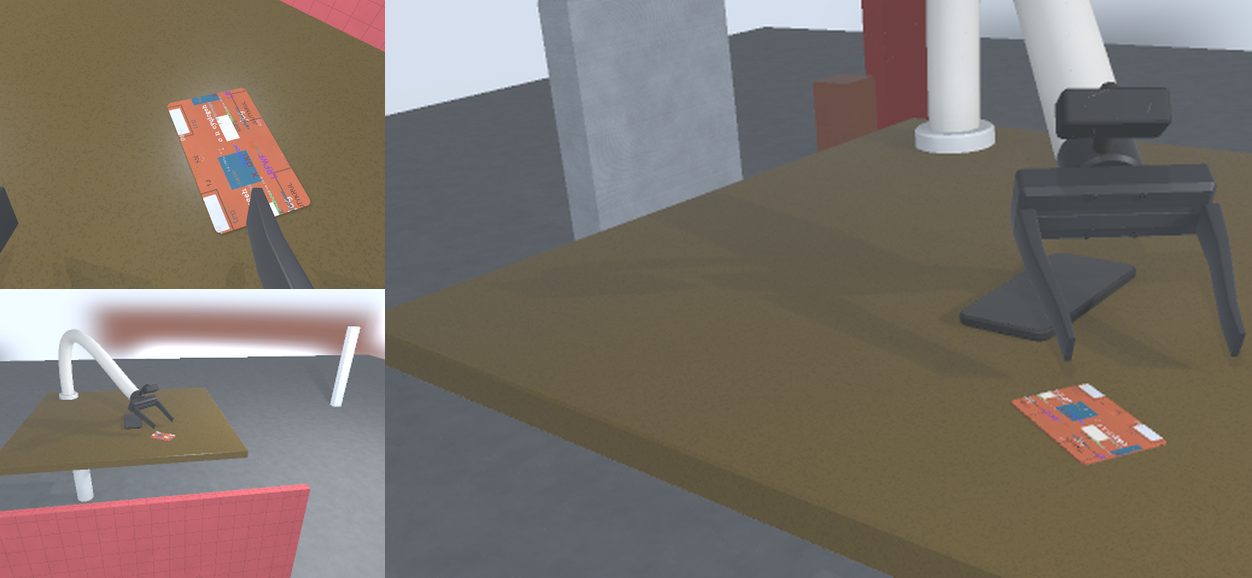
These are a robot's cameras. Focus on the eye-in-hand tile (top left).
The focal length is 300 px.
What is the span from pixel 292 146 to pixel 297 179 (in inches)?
0.89

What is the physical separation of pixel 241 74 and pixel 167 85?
5.2 cm

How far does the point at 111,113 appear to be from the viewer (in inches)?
7.22

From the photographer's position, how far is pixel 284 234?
0.15 meters

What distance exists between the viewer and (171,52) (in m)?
0.22

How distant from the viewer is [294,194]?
0.535ft

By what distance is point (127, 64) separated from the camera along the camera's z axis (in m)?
0.21

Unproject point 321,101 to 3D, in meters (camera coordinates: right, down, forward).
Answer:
(0.085, -0.029, 0.203)

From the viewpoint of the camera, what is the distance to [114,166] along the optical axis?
164mm

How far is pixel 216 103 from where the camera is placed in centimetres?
19.3

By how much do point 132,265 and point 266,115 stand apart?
4.63 inches

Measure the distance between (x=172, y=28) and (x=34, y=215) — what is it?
162mm

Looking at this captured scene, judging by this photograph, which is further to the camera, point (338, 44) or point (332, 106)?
point (338, 44)

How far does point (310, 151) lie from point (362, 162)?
0.099ft

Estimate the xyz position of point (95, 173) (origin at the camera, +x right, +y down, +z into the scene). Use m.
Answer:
(-0.052, 0.015, 0.161)

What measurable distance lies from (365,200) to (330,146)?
35mm

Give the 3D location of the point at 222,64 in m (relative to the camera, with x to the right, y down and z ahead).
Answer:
(0.021, -0.056, 0.215)

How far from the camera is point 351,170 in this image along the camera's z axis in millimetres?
175

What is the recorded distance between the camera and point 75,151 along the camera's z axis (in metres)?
0.17
